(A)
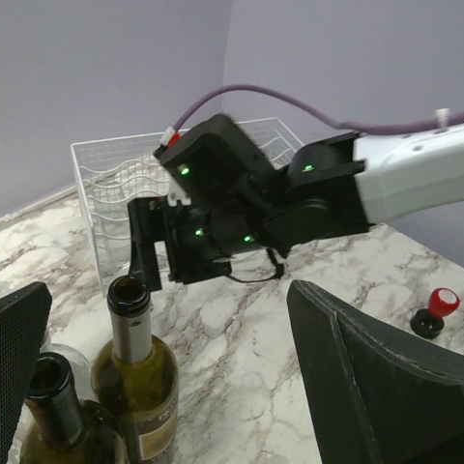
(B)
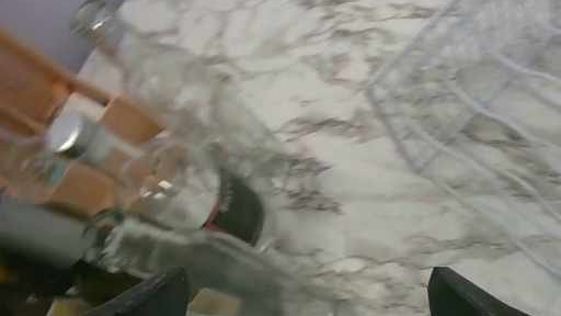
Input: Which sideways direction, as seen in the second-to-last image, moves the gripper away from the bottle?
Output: right
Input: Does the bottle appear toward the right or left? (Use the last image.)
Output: left
